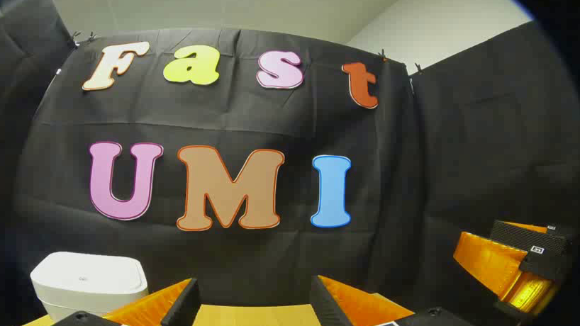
**Question:** Let me know the depth of pixel (317, 36).
**Answer:** 1.854 m.

**Question:** What distance is pixel (84, 239) from the camera at?
**Answer:** 0.468 m.

**Question:** Where along the depth axis is pixel (296, 191), counting from the camera?
**Answer:** 0.700 m.

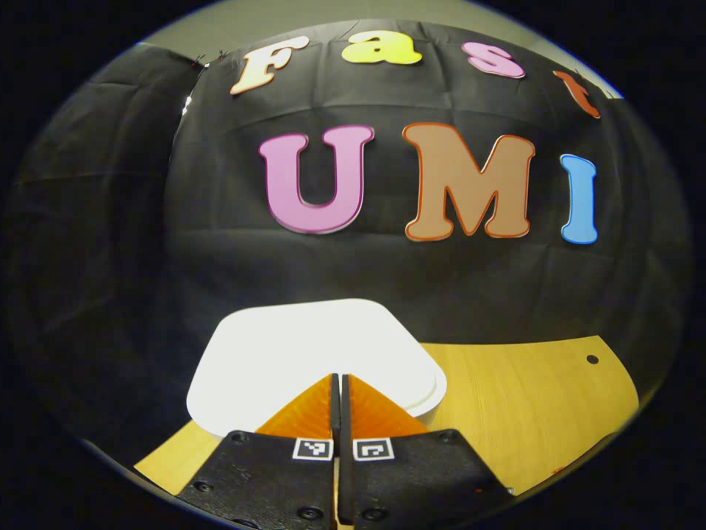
**Question:** Let me know the depth of pixel (403, 250).
**Answer:** 0.523 m.

**Question:** What distance is pixel (291, 210) from the camera at?
**Answer:** 0.544 m.

**Question:** Where along the depth axis is pixel (301, 300), counting from the camera?
**Answer:** 0.622 m.

